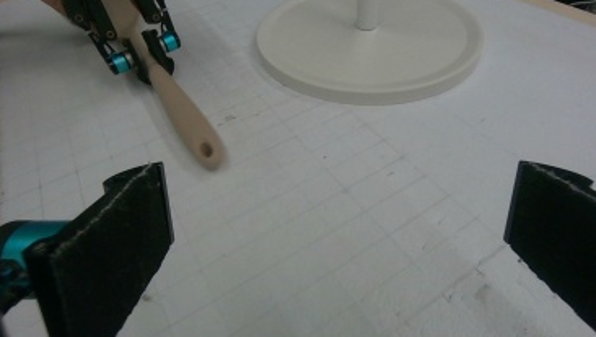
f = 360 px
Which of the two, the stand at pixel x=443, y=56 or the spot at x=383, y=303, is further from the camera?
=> stand at pixel x=443, y=56
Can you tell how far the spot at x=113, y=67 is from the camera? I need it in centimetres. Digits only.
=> 28.4
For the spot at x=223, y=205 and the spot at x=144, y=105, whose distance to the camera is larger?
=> spot at x=144, y=105
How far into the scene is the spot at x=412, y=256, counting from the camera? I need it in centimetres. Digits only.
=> 18.6
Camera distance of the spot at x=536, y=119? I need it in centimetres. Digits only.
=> 24.9
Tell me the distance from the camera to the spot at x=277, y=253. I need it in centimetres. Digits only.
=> 19.2
